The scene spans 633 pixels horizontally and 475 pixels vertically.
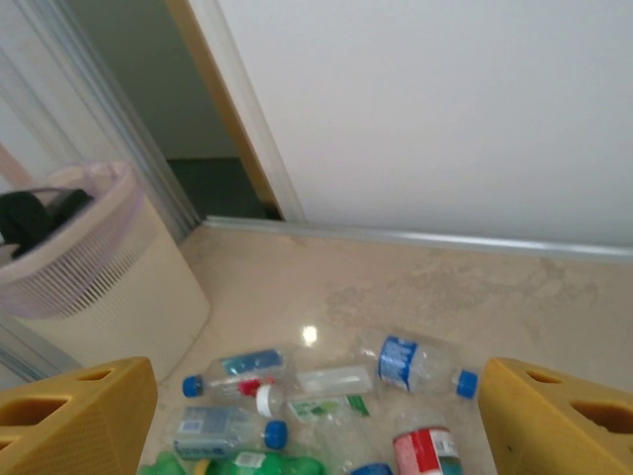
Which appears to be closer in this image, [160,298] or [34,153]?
[160,298]

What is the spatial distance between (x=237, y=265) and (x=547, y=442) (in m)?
0.775

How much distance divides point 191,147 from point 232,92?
257.2 cm

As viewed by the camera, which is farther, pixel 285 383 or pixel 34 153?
pixel 34 153

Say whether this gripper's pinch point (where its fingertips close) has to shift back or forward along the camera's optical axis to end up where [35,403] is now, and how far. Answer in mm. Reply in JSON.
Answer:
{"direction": "back", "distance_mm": 22}

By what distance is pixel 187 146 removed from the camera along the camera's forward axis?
3.201m

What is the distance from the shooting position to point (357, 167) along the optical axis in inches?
30.39

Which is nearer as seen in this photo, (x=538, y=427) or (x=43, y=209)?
(x=538, y=427)

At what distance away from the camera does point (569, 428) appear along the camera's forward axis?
0.062 metres

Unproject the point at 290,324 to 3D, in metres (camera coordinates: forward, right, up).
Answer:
(0.648, -0.040, -0.148)

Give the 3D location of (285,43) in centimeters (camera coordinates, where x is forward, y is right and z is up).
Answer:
(66.0, -4.9, 32.7)

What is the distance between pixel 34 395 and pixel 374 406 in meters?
0.485

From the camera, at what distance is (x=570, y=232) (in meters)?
0.651

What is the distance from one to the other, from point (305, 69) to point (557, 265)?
51.4cm

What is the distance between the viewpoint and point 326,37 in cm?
61.9

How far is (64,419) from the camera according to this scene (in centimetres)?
6.4

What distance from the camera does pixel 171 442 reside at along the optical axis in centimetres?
49.0

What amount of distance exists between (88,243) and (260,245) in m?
0.397

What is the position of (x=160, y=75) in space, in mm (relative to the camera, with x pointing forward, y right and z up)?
(2773, -1099, 1141)

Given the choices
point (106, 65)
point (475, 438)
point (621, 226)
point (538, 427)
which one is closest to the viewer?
point (538, 427)

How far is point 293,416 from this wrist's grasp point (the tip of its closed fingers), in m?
0.451

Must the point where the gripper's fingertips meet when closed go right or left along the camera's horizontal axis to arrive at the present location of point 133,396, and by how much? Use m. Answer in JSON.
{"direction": "left", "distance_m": 0.040}

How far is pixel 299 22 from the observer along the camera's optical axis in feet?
2.048

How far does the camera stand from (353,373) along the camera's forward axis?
1.554 feet

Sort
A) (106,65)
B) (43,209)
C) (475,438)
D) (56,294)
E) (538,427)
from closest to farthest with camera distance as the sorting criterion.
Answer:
(538,427)
(475,438)
(56,294)
(43,209)
(106,65)

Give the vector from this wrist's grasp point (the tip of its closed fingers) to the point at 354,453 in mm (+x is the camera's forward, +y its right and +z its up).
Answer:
(321, 43, -200)

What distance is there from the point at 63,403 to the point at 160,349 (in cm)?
58.8
